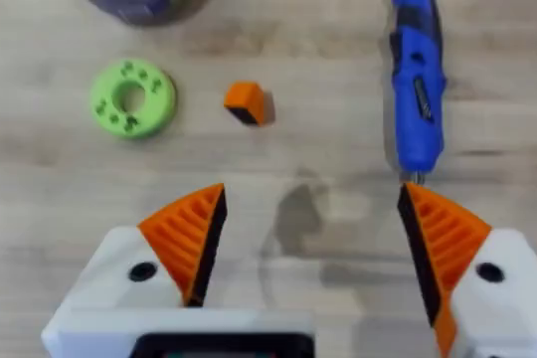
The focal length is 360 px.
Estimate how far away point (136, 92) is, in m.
0.412
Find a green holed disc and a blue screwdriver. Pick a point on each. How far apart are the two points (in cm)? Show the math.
Green holed disc: at (131, 74), depth ≈ 39.6 cm
Blue screwdriver: at (419, 81), depth ≈ 35.8 cm
Gap across the image ≈ 30.1 cm
Depth gap = 39.6 − 35.8 = 3.8 cm
Straight-line distance = √(gap across the image² + depth gap²) = √(30.1² + 3.8²) = 30.3 cm
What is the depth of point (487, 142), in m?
0.391
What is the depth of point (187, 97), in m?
0.411
